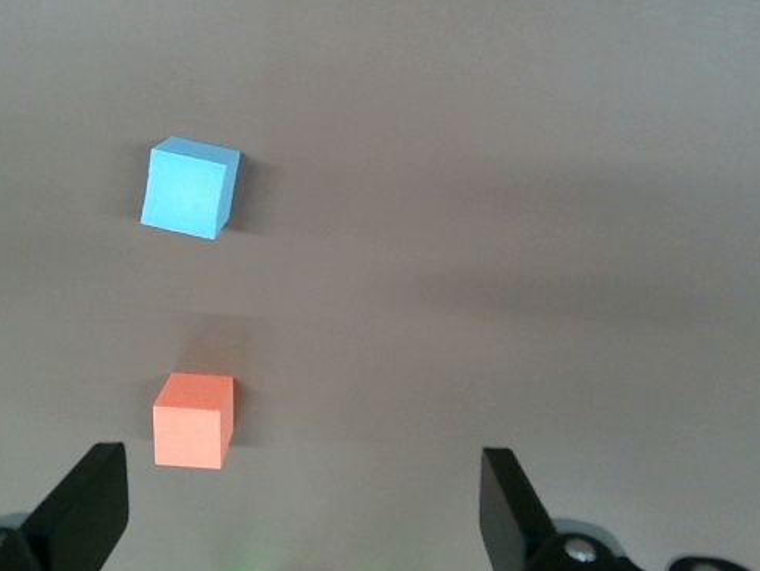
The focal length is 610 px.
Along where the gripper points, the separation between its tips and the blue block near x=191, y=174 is 31cm.
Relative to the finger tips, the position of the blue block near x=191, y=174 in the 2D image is higher.
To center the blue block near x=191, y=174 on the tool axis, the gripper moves 11cm to the left and 7cm up.
